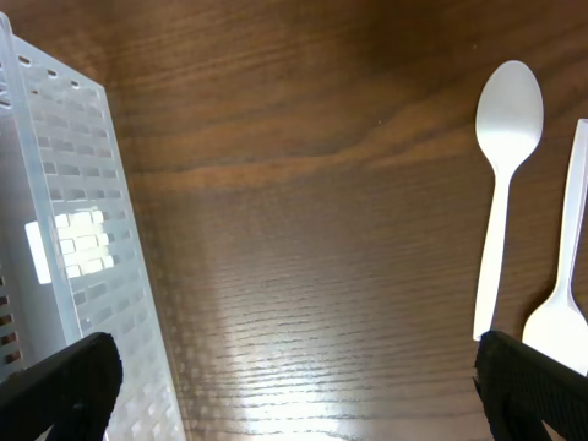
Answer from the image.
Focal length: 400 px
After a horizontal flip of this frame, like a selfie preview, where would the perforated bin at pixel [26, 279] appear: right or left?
right

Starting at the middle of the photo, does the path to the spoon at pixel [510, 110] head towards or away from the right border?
towards

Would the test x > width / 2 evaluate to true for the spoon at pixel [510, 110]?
yes

